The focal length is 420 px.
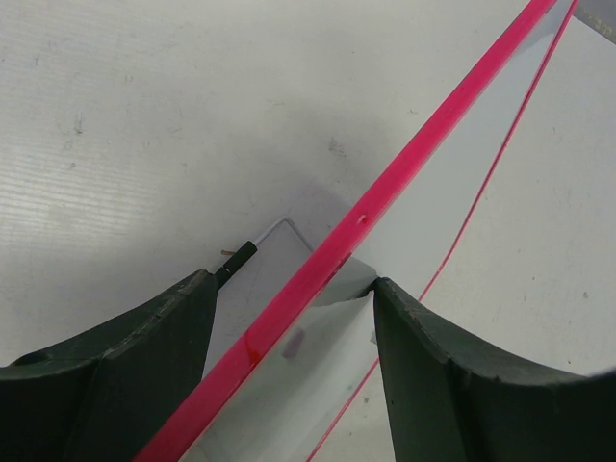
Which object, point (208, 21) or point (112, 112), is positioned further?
point (208, 21)

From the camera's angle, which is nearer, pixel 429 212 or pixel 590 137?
pixel 429 212

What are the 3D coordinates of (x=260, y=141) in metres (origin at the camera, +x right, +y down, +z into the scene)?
(-0.036, -0.069, 0.320)

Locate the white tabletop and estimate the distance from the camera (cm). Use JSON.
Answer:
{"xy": [93, 125], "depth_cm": 26.0}

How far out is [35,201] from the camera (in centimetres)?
24.2

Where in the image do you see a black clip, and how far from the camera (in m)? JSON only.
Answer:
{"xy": [236, 260], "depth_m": 0.303}

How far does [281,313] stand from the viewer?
9.0 centimetres

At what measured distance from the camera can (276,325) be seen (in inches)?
3.50

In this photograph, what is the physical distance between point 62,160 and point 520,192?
476mm

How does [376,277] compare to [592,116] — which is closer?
[376,277]

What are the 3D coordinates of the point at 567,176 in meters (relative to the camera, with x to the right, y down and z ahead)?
(0.350, -0.073, 0.559)

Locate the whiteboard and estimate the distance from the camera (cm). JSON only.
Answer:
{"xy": [441, 197], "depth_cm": 17.0}

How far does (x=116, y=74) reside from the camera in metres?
0.267

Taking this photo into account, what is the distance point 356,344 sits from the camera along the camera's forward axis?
17.9 cm

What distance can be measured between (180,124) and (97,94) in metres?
0.053

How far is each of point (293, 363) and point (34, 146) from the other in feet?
0.696

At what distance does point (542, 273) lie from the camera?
52.2 cm

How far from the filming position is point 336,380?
0.623ft

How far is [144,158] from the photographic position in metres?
0.275

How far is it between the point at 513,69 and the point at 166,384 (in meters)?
0.152
